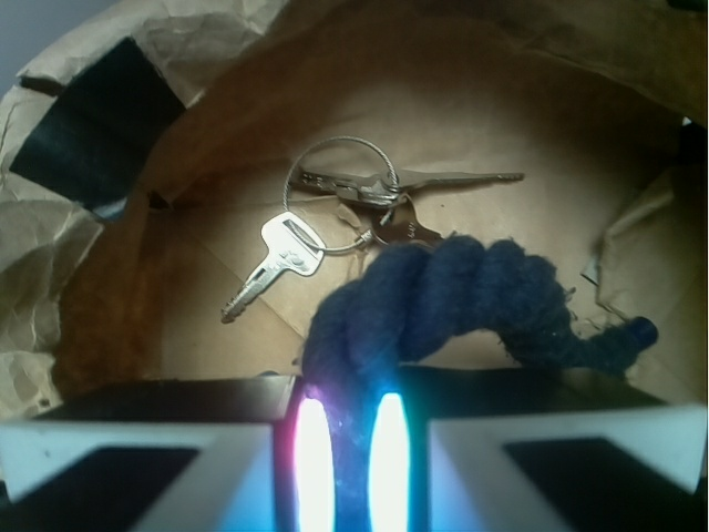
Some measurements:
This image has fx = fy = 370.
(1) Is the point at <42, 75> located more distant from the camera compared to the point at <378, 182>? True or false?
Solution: False
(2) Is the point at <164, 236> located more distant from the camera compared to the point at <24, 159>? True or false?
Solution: True
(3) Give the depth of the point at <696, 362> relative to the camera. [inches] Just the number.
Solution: 5.1
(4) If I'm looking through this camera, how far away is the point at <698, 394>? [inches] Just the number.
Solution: 5.1
